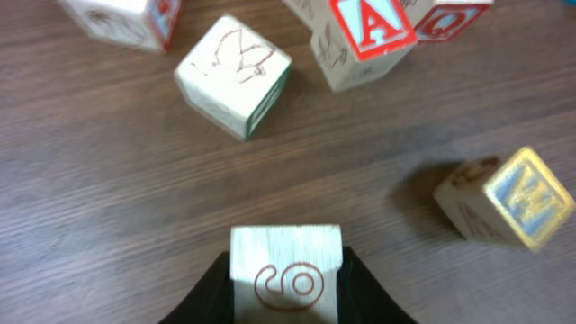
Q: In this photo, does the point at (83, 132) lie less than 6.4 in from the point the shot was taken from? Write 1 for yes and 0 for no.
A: 1
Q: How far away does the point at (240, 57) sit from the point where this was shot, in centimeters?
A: 10.7 cm.
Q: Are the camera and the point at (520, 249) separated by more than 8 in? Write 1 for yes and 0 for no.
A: 0
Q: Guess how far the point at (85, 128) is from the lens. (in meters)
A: The camera is 0.123 m from the point at (85, 128).
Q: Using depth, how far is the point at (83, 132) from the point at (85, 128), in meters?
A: Looks like 0.002 m.
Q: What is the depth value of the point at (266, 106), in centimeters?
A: About 12.5 cm from the camera.
